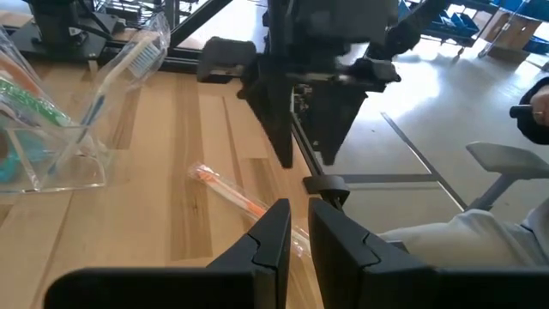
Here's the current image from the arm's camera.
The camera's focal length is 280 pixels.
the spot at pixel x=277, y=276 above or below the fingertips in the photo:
Below
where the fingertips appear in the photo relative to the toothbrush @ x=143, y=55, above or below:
Below
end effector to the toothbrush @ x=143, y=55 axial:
13 cm
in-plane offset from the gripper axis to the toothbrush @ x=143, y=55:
Left 11 cm, then up 6 cm
